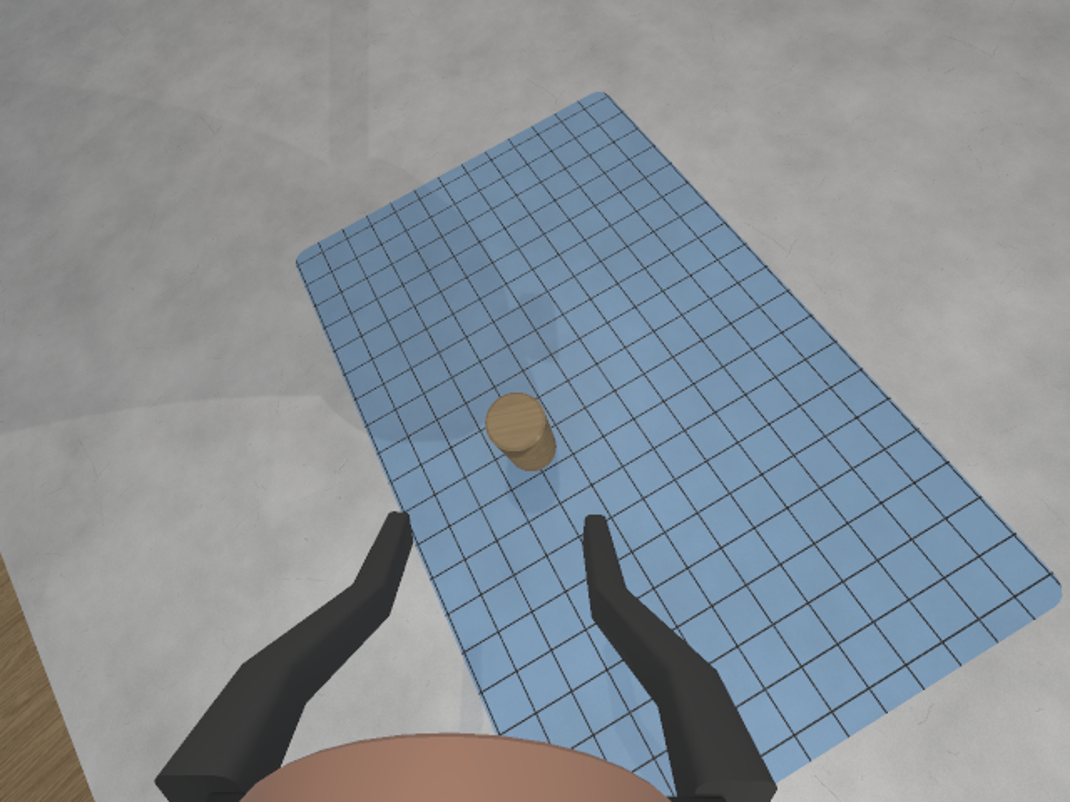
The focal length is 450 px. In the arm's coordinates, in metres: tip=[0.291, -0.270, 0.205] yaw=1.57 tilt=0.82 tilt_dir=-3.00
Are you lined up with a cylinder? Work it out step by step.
Cylinder: pixel (520, 431)
Where the gripper would land, going straight down: (538, 538)
Gap right in the image ≈ -0.001 m
Gap up in the image ≈ 0.046 m
Image right, in the arm's axes = (cos(yaw), sin(yaw)) = (cos(1.57), sin(1.57)) = (0.001, 1.000)
Image up, in the arm's axes = (-sin(yaw), cos(yaw)) = (-1.000, 0.001)
Move = gap right * image right + gap up * image up = -0.001 * (0.001, 1.000) + 0.046 * (-1.000, 0.001) = (-0.046, -0.001) m
Goal = tip + move = (0.291, -0.270) + (-0.046, -0.001) = (0.245, -0.271) m
Distance to move = sqrt((-0.046)^2 + (-0.001)^2) = 0.046 m
Lined up (within 0.02 m)? 0.046 >= 0.02, so no
